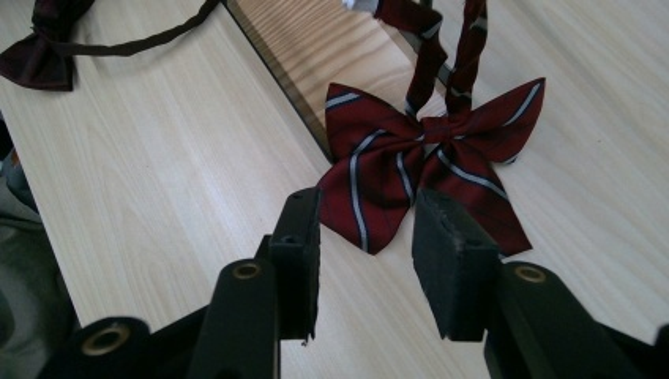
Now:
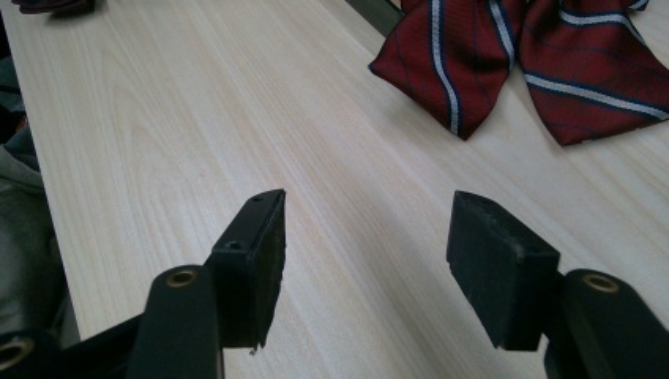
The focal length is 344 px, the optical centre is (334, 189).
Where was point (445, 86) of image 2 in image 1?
[358, 220]
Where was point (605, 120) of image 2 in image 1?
hidden
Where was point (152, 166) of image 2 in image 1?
[140, 250]
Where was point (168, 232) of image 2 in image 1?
[156, 307]
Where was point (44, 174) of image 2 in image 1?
[51, 246]
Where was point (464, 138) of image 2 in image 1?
[373, 253]
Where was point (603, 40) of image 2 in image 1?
[474, 196]
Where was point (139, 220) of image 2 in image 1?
[134, 295]
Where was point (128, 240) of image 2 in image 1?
[126, 310]
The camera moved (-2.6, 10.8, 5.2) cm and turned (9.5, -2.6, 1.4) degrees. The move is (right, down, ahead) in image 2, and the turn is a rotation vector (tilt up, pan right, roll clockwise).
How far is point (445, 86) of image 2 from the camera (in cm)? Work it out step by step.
Same point in image 1: (358, 220)
Lens distortion: small
With the camera's turn undone = (358, 220) rotated by (-9.5, 2.6, -1.4) degrees = (376, 278)
Shift in y = 278 − 86 = 192 px
Pixels from centre = 278 − 189 = 89 px
Depth = (focal length × move down − pixels from centre × move ahead) / shift = (344 × 10.8 − 89 × 5.2) / 192 = (3715.2 − 462.8) / 192 = 3252.4 / 192 = 16.9 cm
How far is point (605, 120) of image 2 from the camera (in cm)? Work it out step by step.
Same point in image 1: hidden, so can't triangulate
Depth by eye ≈ 15.5 cm
